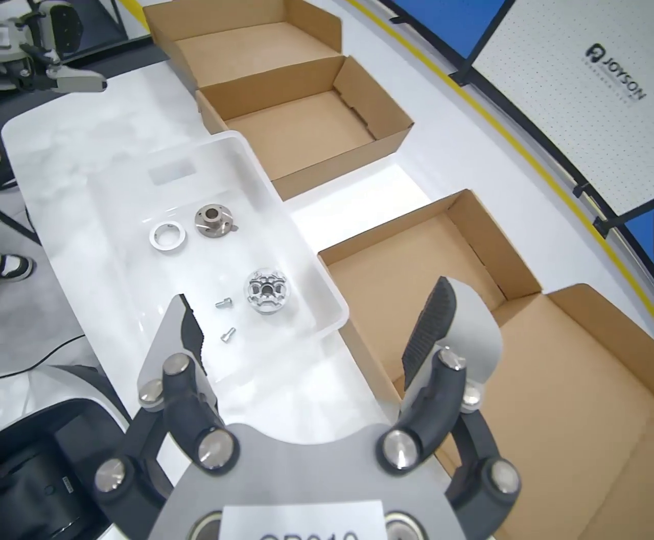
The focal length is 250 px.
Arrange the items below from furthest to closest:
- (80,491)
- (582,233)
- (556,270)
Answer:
(582,233) > (556,270) > (80,491)

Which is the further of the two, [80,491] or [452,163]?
[452,163]

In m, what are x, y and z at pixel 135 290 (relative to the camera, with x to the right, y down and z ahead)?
(-0.250, 0.030, 0.327)

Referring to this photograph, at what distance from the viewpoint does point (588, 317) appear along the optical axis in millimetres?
336

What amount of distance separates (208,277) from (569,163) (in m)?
1.736

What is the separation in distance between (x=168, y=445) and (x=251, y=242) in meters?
0.272

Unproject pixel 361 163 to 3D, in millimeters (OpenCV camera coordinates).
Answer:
(77, -195, 454)

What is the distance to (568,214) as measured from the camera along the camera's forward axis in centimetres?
119.6

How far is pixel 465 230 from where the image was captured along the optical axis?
0.455 metres

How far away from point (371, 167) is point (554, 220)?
49.96 inches

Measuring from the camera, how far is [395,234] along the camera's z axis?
0.428 m

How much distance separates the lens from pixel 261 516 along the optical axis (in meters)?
0.047

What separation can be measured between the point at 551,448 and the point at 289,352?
1.104ft

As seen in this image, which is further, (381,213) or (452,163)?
(452,163)

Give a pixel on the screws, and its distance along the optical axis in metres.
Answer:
(224,303), 0.341 metres

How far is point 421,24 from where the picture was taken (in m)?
1.205

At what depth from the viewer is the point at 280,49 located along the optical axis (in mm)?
446

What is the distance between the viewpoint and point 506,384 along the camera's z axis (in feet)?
0.978
